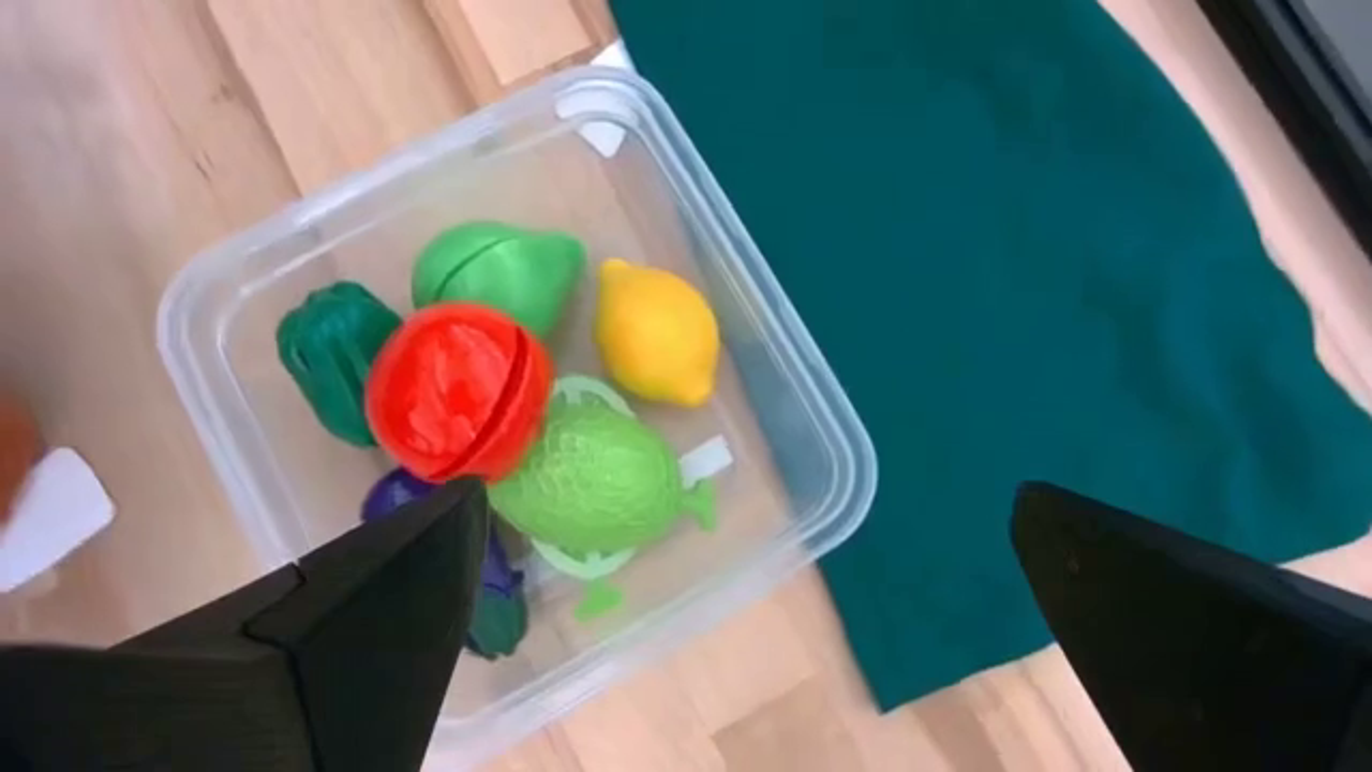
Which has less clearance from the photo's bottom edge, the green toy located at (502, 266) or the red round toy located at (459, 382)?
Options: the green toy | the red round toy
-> the red round toy
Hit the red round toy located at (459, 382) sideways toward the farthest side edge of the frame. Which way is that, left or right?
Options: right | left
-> right
